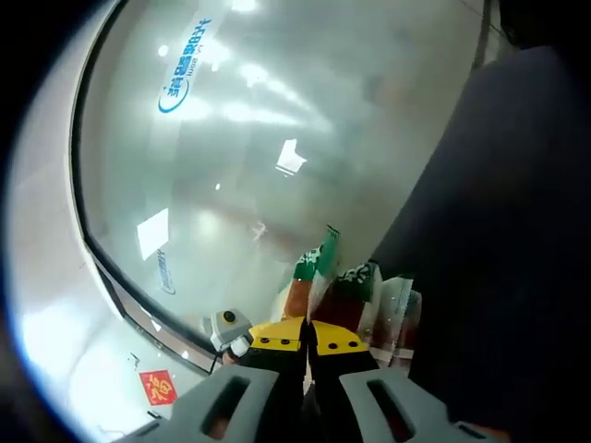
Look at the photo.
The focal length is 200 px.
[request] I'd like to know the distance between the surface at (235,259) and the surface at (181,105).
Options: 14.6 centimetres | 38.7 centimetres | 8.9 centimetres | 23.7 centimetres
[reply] 38.7 centimetres
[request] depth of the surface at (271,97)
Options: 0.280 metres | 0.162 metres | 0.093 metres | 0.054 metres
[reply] 0.280 metres
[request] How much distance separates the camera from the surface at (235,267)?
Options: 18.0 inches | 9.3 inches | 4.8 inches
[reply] 18.0 inches
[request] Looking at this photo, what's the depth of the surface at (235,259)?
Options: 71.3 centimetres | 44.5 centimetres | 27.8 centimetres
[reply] 44.5 centimetres
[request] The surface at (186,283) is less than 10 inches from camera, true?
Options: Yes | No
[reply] No
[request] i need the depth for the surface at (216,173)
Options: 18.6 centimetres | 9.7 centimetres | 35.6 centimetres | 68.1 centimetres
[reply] 35.6 centimetres
